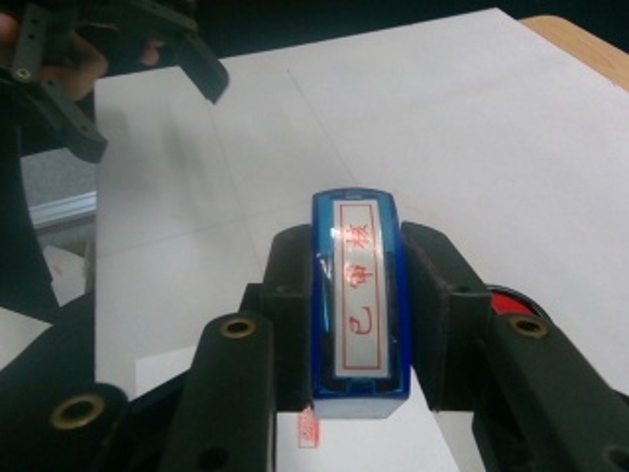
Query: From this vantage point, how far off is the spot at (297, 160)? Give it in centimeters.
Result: Its depth is about 36.3cm.
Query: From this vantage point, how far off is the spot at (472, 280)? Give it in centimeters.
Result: Its depth is about 7.7cm.
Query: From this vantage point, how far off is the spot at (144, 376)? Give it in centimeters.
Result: Its depth is about 24.3cm.
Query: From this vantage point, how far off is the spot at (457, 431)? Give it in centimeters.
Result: Its depth is about 21.6cm.
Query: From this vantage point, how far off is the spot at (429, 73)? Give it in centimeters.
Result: Its depth is about 44.5cm.
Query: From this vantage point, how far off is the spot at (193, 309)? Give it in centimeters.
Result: Its depth is about 27.1cm.
